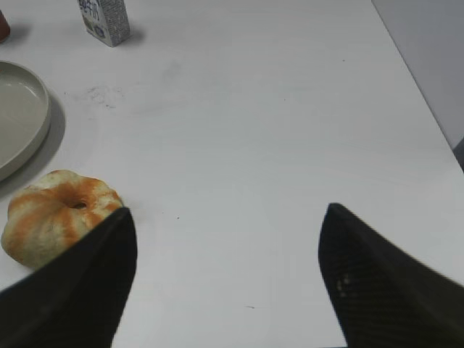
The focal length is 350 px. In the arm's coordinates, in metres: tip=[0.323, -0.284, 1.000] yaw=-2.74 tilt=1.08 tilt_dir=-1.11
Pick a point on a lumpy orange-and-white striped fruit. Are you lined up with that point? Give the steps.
Lumpy orange-and-white striped fruit: at (60, 213)
Going straight down, the gripper lands: below the picture
Gap right in the picture ≈ -0.169 m
Gap up in the picture ≈ 0.111 m
Picture right, in the arm's axes = (cos(yaw), sin(yaw)) = (cos(-2.74), sin(-2.74)) = (-0.920, -0.391)
Picture up, in the arm's axes = (-sin(yaw), cos(yaw)) = (0.391, -0.920)
Move = gap right · picture right + gap up · picture up = -0.169 · (-0.920, -0.391) + 0.111 · (0.391, -0.920) = (0.199, -0.036) m
Target = tip + move = (0.323, -0.284) + (0.199, -0.036) = (0.522, -0.320) m
Length of the move = √(0.199² + (-0.036)²) = 0.202 m
Lined up (within 0.02 m)? 0.202 ≥ 0.02, so no
